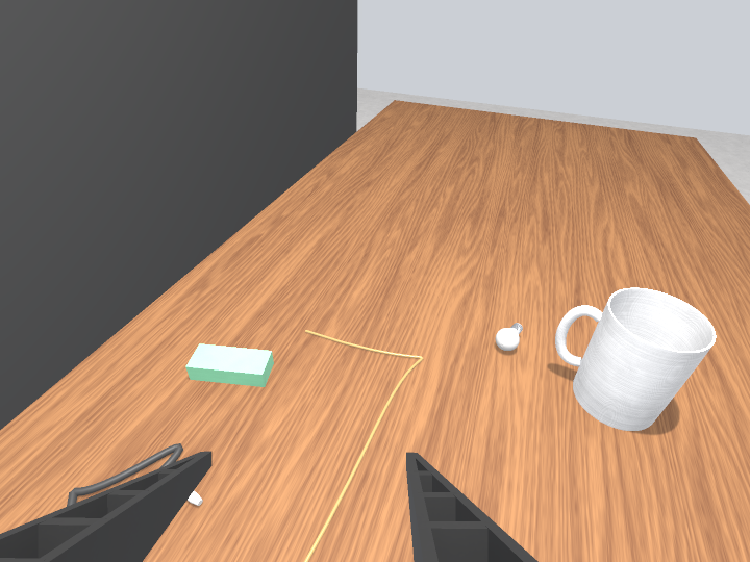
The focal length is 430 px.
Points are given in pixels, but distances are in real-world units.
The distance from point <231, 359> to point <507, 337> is 29.0 cm.
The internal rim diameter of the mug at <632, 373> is 7.9 cm.
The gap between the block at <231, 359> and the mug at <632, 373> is 28.9 cm.
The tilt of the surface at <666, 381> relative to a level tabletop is 89 deg.
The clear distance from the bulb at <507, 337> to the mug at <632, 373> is 4.0 cm.
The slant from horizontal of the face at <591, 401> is 88 deg.
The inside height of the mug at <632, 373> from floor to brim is 10.2 cm.
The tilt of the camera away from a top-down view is 53 deg.
